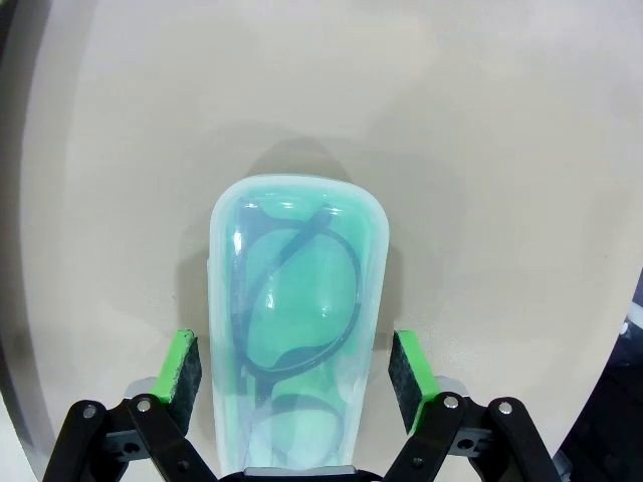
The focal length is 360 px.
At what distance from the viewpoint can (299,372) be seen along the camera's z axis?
0.145 meters

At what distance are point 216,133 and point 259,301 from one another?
67mm

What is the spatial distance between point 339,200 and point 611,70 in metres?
0.169

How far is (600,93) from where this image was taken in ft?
0.448

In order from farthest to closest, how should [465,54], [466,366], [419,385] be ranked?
[466,366] → [465,54] → [419,385]

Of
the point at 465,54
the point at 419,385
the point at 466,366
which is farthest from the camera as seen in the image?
the point at 466,366

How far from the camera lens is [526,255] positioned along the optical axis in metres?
0.155

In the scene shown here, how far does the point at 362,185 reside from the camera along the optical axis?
14.1 cm

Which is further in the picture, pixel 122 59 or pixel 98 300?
pixel 98 300

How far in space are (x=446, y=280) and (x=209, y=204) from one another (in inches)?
4.17

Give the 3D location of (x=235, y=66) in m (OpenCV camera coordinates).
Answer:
(-0.033, -0.070, 0.126)

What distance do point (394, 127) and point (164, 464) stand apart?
0.137 meters

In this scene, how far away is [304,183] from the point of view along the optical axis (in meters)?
0.130

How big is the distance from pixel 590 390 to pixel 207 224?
256 millimetres

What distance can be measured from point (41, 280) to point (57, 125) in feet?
0.248

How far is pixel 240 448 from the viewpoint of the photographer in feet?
0.502

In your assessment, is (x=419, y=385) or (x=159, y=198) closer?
(x=419, y=385)

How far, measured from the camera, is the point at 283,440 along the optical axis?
0.500ft

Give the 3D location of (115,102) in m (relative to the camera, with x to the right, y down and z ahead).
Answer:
(-0.085, -0.059, 0.125)

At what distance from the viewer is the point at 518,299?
0.529 feet

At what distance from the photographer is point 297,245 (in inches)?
5.27

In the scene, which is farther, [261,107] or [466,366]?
[466,366]

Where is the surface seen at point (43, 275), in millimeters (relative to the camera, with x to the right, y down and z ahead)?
(-136, 14, 141)
